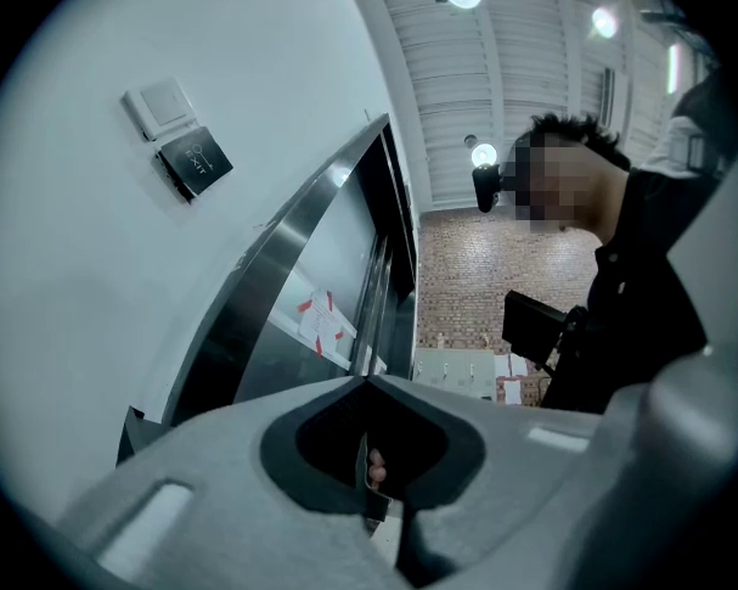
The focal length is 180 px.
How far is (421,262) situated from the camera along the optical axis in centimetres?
355.0

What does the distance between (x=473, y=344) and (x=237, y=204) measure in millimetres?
2725

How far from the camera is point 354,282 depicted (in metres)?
1.167

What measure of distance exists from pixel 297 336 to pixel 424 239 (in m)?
3.948

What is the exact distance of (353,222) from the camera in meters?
1.190

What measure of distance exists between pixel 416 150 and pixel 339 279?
447.7 centimetres

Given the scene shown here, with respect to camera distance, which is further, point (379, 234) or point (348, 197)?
point (379, 234)

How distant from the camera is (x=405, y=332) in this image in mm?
2162

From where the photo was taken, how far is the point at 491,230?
11.827 feet

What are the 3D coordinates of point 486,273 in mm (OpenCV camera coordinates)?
(2110, -385, 2944)

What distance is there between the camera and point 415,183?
4.276 metres

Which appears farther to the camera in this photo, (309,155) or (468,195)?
(468,195)

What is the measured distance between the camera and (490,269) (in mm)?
2967

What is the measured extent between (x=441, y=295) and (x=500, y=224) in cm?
265.2

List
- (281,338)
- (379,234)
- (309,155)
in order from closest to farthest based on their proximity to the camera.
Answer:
1. (309,155)
2. (281,338)
3. (379,234)

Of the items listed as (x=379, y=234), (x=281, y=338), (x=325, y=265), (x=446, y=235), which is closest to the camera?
(x=281, y=338)

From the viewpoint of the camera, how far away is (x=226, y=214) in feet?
0.782

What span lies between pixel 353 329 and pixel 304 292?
48.7cm

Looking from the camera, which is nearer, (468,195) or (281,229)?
(281,229)

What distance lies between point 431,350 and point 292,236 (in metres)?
2.076

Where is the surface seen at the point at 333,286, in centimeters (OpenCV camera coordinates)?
(-18.0, -4.3, 92.3)

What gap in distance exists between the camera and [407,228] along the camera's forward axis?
2128mm

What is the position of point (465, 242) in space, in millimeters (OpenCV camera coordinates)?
(2056, -1114, 3581)
